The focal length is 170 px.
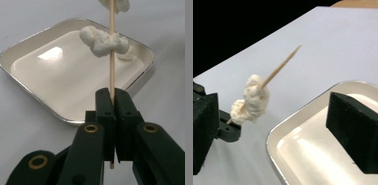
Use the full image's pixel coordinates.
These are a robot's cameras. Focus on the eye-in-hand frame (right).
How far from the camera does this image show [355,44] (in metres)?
0.33

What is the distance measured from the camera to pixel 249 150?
8.51 inches

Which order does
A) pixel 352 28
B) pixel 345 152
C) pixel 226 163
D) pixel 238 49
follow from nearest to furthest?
pixel 345 152 → pixel 226 163 → pixel 352 28 → pixel 238 49

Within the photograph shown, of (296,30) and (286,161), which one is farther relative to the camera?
(296,30)

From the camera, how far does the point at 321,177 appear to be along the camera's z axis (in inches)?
6.64

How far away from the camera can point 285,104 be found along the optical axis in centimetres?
26.3

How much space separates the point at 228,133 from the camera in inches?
6.07

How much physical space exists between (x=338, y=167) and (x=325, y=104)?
8.5cm

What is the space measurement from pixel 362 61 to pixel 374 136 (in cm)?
24.2

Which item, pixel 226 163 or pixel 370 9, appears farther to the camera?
pixel 370 9

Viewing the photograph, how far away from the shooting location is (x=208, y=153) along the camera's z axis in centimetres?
22.9

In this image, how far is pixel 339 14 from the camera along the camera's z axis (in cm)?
45.4

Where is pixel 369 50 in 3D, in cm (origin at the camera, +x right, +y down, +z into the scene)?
(13.7, -7.0, 30.4)

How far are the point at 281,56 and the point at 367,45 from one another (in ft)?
0.54

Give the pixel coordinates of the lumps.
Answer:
[252,101]

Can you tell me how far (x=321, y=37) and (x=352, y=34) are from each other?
60mm

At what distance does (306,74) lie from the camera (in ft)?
1.00

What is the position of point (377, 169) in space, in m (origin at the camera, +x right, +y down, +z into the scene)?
(0.038, 0.032, 0.076)
